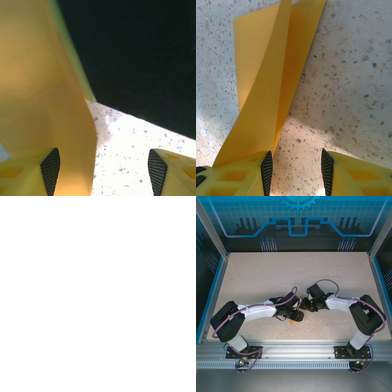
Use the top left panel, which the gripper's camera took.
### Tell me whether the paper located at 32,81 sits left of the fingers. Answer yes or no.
Yes.

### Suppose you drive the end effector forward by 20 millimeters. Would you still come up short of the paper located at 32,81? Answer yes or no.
Yes.

